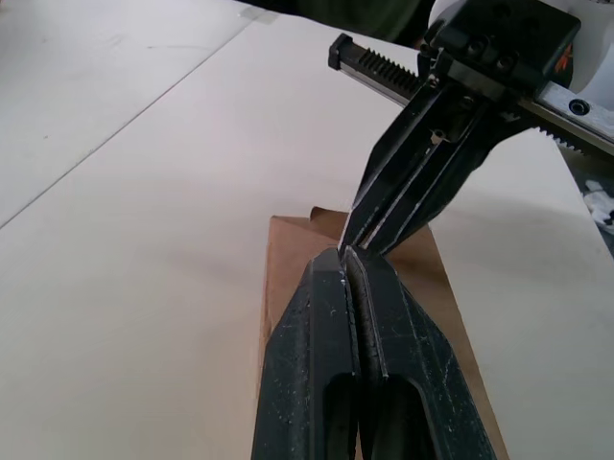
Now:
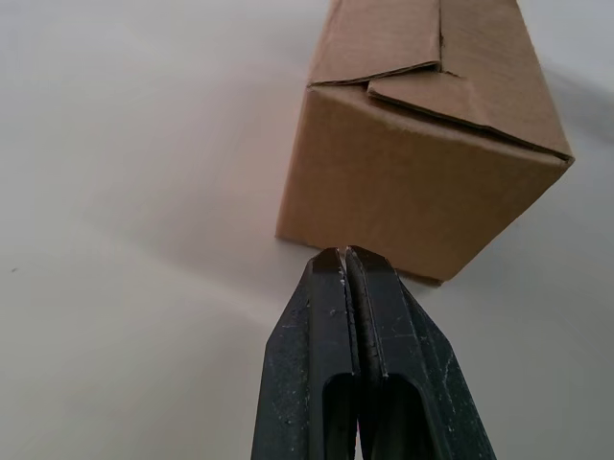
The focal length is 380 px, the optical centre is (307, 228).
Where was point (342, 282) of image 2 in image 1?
on the gripper
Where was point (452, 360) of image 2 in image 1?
on the gripper
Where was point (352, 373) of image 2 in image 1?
on the gripper
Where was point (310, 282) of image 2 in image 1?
on the gripper
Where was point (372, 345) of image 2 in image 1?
on the gripper
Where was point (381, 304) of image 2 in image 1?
on the gripper
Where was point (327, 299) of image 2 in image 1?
on the gripper
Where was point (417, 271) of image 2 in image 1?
out of view
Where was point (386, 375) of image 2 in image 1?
on the gripper
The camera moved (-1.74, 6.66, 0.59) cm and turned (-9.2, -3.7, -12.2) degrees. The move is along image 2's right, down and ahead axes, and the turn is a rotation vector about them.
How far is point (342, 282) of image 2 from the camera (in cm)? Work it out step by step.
In image 1: it moves with the camera, so can't triangulate
Depth ≈ 7.4 cm
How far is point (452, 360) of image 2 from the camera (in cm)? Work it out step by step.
In image 1: it moves with the camera, so can't triangulate
Depth ≈ 6.2 cm
